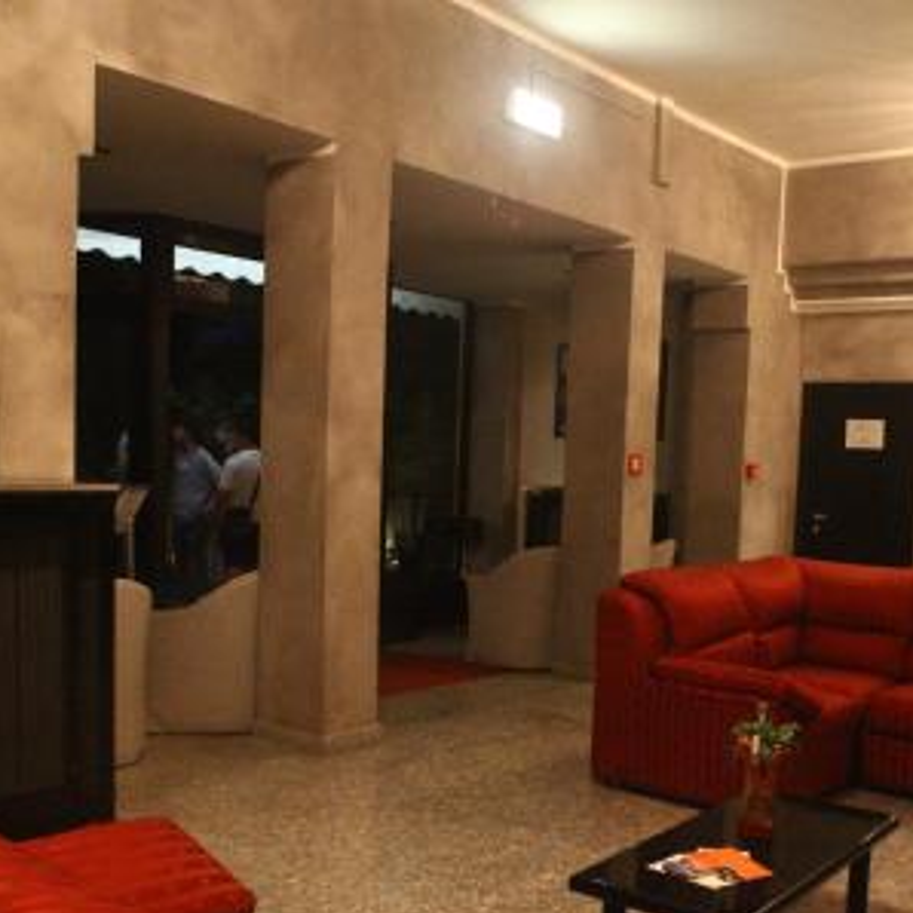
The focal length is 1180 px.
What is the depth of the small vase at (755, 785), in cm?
328.9
